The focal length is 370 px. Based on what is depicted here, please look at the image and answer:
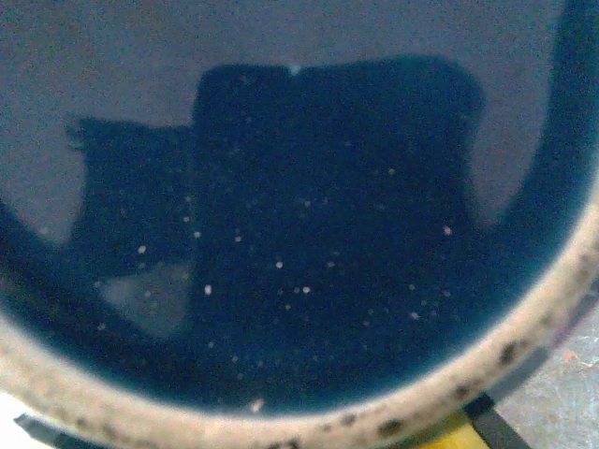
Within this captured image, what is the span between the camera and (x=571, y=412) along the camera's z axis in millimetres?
453

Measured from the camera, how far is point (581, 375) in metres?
0.446

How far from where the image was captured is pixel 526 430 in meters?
0.519

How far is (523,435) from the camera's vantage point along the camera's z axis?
0.525m
